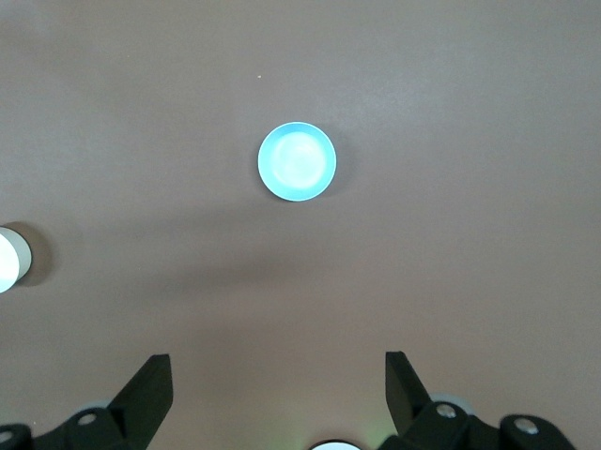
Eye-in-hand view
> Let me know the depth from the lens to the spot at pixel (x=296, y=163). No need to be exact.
approx. 60 cm
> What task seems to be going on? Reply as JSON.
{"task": "unclear; possibly reaching for round objects on a flat surface", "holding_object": false}
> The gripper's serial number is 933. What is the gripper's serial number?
It's 933.
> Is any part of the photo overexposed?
Yes, the pale round objects have blown-out, glaring white areas.
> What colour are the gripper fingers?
The gripper fingers are black.
